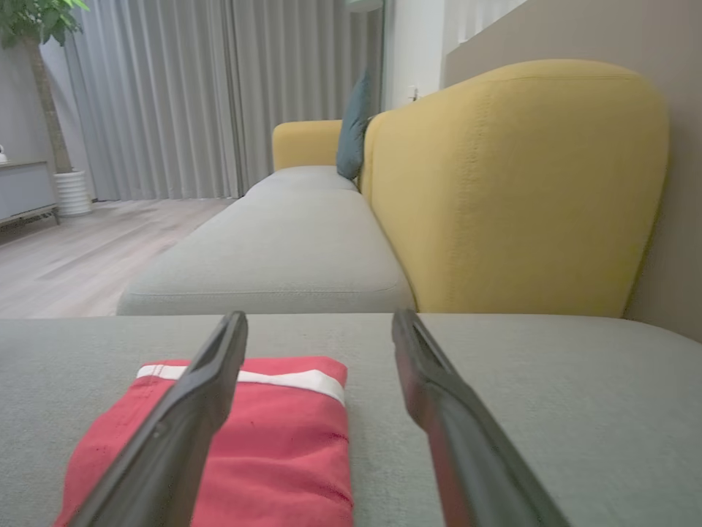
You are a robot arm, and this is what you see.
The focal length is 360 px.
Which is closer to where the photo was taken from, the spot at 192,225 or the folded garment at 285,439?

The folded garment at 285,439

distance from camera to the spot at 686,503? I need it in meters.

0.215 meters

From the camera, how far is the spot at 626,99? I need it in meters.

0.508 meters

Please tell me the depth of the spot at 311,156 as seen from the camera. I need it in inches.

110.6 inches

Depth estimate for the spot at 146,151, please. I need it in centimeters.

353.0 centimeters

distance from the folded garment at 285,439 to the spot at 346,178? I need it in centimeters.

189.1 centimeters

